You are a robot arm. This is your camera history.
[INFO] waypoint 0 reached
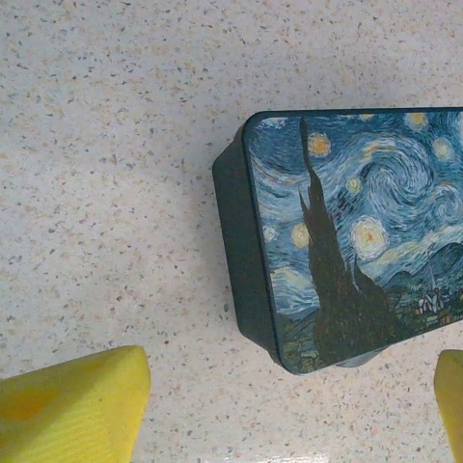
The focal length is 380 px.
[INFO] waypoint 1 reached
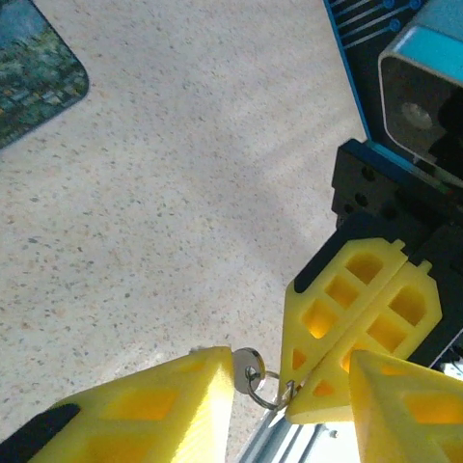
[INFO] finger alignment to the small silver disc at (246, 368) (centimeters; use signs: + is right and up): [-1.6, -3.4]
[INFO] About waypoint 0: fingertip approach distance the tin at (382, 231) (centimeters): 11.1
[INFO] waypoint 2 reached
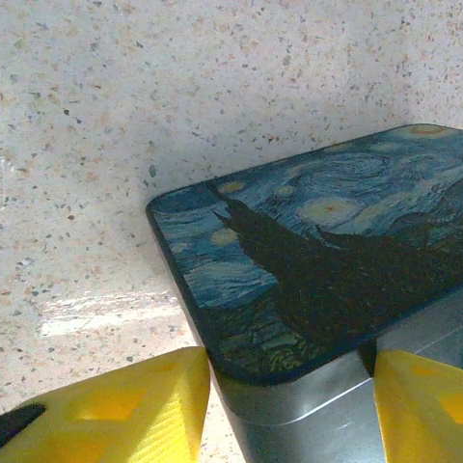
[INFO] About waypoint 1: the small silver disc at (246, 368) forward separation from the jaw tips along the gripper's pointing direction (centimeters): 3.1
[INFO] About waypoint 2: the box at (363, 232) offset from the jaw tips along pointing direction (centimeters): 4.2
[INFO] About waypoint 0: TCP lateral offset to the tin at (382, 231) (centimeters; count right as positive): 4.8
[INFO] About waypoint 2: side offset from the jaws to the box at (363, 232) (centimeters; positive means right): 2.3
